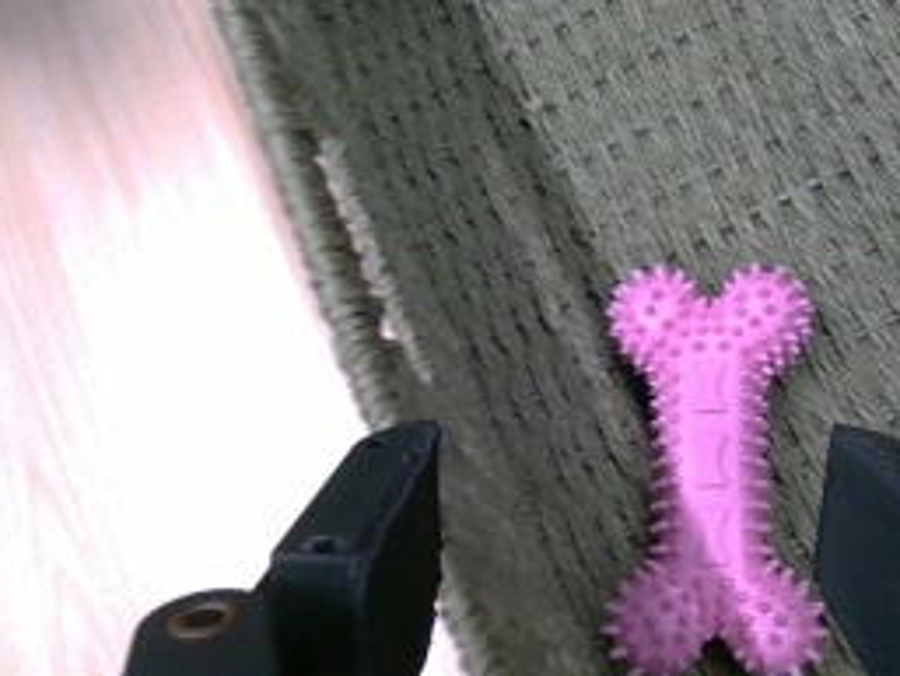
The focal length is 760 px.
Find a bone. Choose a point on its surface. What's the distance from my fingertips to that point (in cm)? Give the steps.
Where the fingertips would meet: at (615, 464), depth ≈ 11.2 cm
Bone: at (712, 467), depth ≈ 20.5 cm
Ahead = object depth - fingertip depth = 20.5 - 11.2 = 9.3 cm
Right of the fingertips ≈ 3.3 cm
Down from the fingertips ≈ 0.6 cm
Straight-line distance = sqrt(ahead^2 + right^2 + down^2) = sqrt(9.3^2 + 3.3^2 + 0.6^2) = 9.9 cm
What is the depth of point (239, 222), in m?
0.29
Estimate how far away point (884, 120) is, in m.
0.25
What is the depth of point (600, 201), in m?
0.26
